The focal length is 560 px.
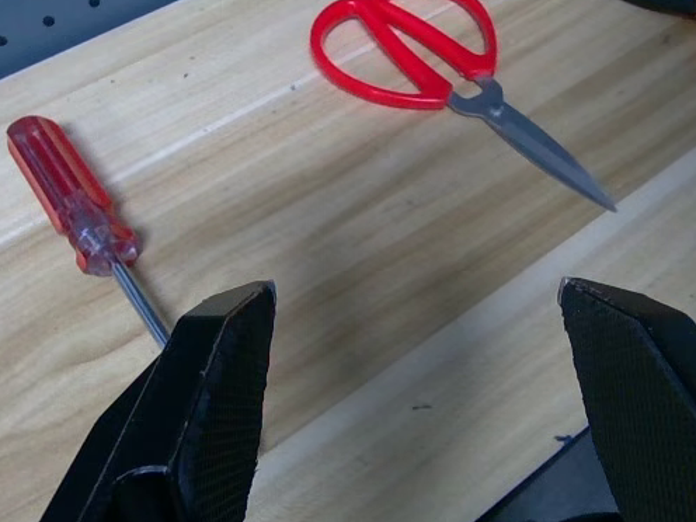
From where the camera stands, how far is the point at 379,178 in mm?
225

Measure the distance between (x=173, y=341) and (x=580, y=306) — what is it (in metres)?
0.07

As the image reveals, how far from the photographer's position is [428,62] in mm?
262

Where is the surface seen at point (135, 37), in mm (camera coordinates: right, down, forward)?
(-110, -116, 286)

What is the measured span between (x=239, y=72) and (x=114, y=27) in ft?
0.30

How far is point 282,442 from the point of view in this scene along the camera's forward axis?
6.87 inches

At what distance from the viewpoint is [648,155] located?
221mm

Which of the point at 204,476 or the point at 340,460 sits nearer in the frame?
the point at 204,476

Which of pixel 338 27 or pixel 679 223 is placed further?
pixel 338 27

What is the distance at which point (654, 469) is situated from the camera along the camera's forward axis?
0.227 ft

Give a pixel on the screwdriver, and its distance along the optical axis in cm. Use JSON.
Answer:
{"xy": [73, 201], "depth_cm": 21.4}

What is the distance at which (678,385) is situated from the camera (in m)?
0.07

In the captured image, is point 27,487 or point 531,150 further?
point 531,150

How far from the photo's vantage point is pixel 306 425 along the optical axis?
177 mm

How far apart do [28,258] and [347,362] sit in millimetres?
132

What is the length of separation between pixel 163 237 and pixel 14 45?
15.5cm

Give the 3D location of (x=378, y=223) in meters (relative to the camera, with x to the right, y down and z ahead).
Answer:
(0.012, -0.014, 0.213)

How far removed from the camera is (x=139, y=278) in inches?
8.29
